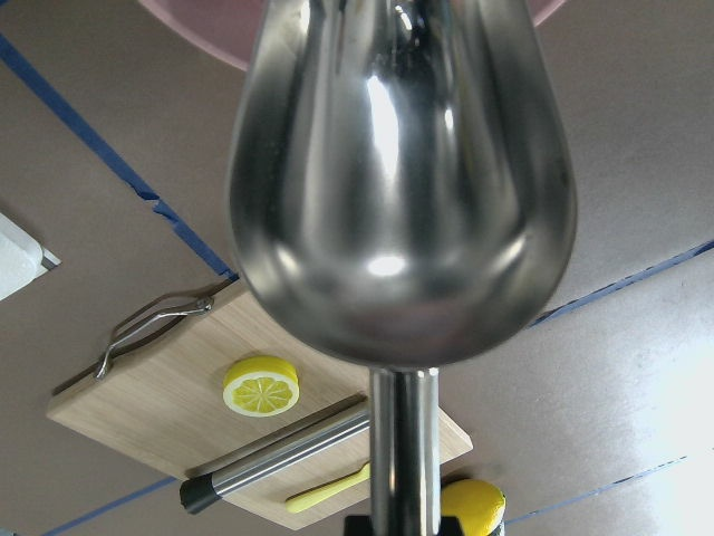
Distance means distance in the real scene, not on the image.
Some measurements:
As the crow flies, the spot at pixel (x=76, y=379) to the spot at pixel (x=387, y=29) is 425 mm.
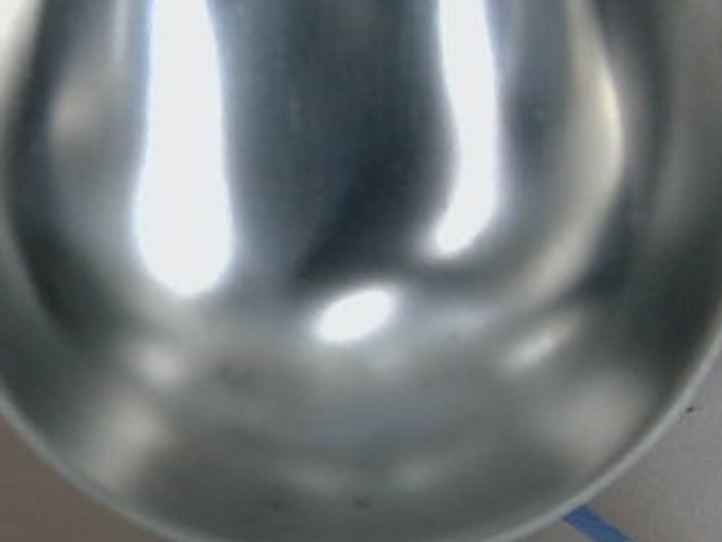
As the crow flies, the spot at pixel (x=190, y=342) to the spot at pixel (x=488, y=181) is 49 mm.
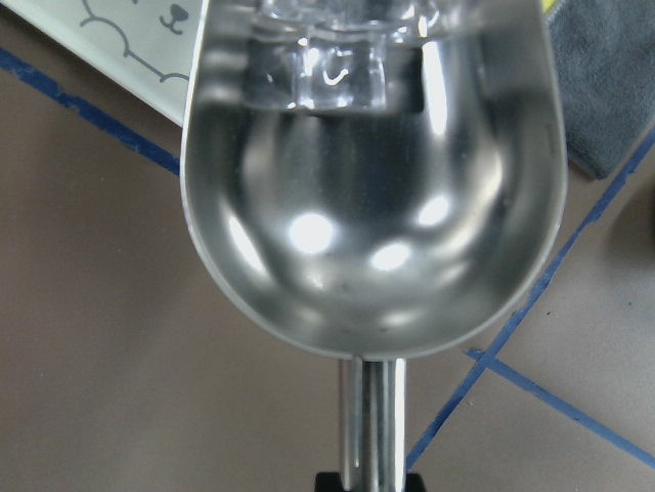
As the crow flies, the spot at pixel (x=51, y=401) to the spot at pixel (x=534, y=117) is 330 mm.
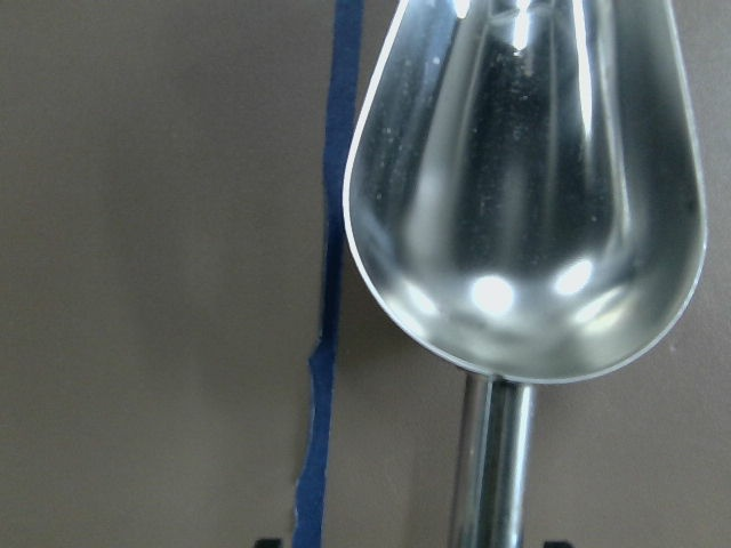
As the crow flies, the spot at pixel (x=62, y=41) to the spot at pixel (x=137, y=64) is 27 mm.
